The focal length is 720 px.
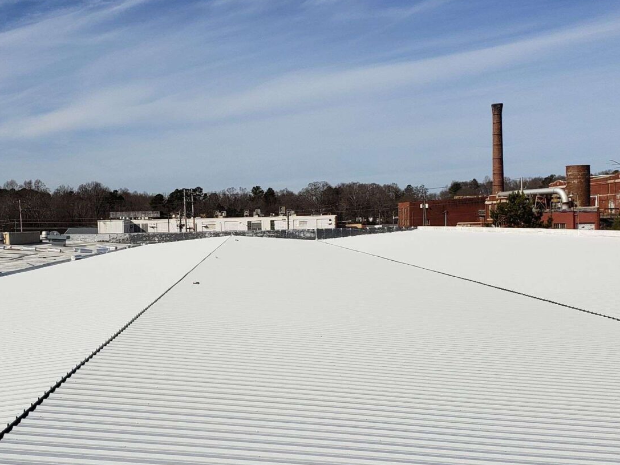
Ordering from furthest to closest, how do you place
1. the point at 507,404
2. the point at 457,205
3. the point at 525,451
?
the point at 457,205, the point at 507,404, the point at 525,451

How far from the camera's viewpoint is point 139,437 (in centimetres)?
522

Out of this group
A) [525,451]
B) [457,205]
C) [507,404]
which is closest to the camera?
[525,451]

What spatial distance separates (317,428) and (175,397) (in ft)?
4.67

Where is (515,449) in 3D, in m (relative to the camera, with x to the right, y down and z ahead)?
(1.48, 1.59, 5.45)

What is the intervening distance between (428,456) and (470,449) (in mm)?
398

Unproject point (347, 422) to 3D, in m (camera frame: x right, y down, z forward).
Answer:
(0.29, 1.56, 5.94)

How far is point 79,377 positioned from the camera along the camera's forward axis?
6.84 metres

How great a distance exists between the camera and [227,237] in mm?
57392

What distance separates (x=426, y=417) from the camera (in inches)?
243

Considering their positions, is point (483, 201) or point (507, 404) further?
point (483, 201)

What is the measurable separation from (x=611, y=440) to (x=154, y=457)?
11.4 ft

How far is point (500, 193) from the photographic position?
67.2 metres

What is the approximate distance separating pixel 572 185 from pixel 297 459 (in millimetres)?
66419

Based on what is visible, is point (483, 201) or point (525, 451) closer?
point (525, 451)

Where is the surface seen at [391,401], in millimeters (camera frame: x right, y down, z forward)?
(722, 1541, 6642)

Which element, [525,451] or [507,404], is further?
[507,404]

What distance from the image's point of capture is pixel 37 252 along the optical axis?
4048 cm

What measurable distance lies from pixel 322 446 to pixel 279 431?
430mm

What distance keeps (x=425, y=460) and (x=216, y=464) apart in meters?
1.46

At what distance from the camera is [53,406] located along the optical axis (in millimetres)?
5848

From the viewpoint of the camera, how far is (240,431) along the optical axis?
5.52m

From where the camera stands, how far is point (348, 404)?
651cm
